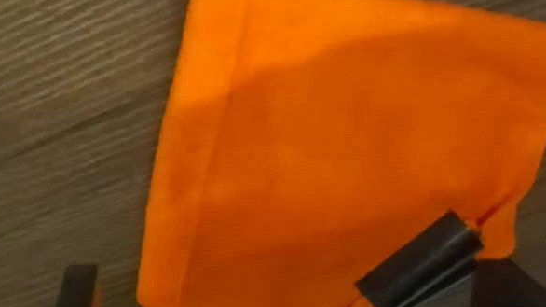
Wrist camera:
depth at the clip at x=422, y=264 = 32 centimetres
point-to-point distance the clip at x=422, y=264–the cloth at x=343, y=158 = 6 centimetres
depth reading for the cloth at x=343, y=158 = 30 centimetres
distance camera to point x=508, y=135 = 31 centimetres
